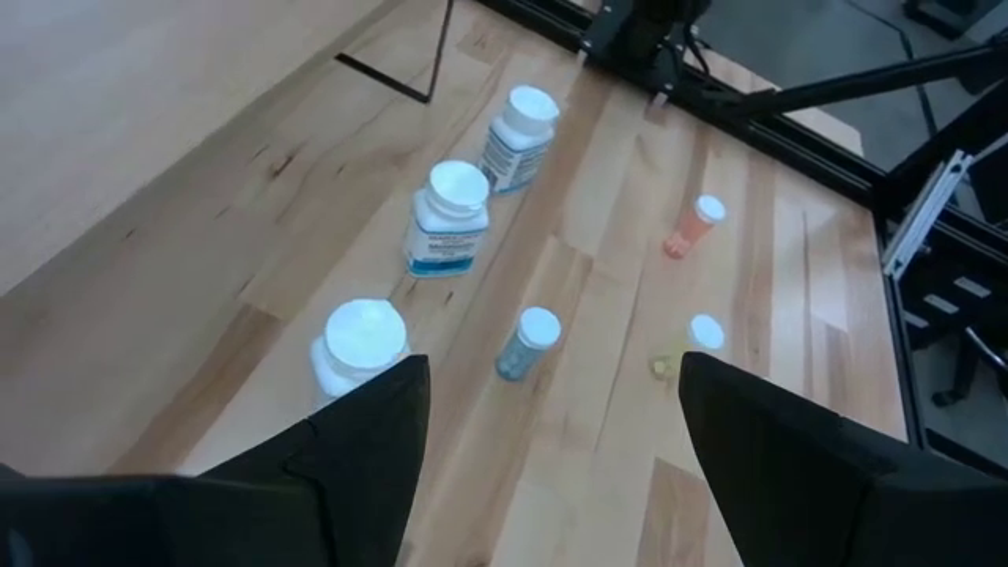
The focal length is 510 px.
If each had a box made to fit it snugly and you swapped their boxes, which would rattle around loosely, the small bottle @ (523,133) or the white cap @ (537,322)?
the white cap
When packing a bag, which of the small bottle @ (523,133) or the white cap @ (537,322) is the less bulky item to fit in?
the white cap
